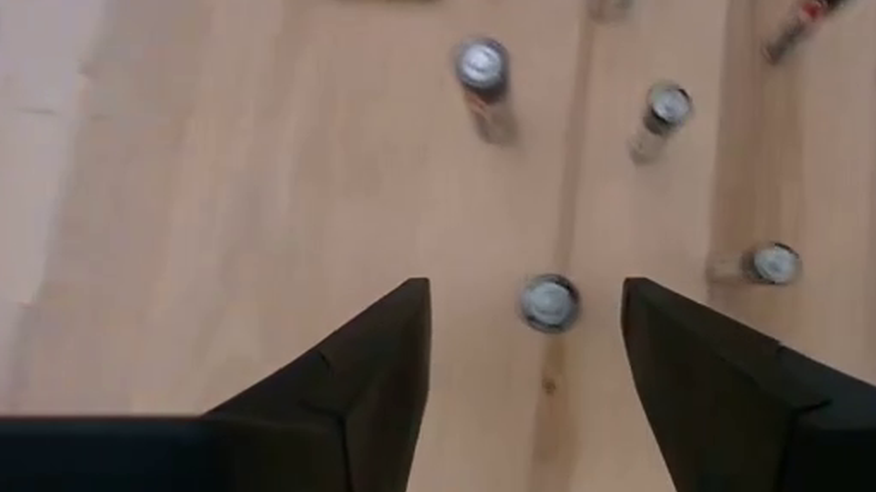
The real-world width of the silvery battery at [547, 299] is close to 1.3 cm.
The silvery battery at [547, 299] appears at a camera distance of 12.8 cm.
